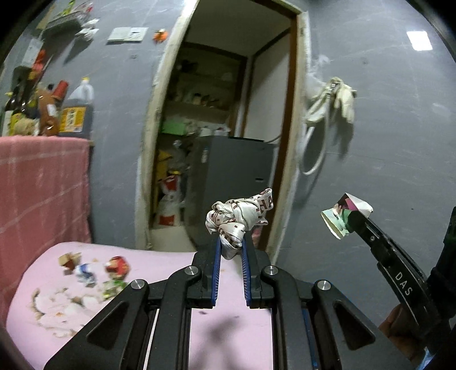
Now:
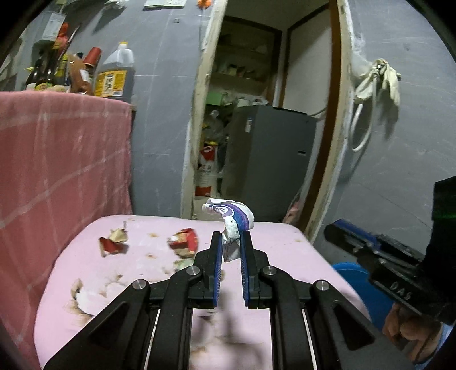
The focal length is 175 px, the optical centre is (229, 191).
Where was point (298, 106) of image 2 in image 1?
[258, 132]
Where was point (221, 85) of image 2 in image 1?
[186, 114]
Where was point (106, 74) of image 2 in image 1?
[68, 110]
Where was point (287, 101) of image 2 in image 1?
[248, 128]
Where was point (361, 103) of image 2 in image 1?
[312, 125]
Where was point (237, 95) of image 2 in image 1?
[200, 124]
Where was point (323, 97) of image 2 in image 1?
[279, 122]
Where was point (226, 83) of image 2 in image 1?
[190, 112]
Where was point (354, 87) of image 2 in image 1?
[307, 110]
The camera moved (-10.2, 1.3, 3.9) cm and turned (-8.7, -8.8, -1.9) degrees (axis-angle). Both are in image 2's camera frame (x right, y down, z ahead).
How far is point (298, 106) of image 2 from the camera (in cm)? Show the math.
Same point in image 1: (258, 132)
Lens distortion: too large to triangulate
Estimated depth ≈ 134.5 cm
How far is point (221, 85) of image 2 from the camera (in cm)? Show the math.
Same point in image 1: (186, 114)
Lens distortion: too large to triangulate
Estimated depth ≈ 163.2 cm
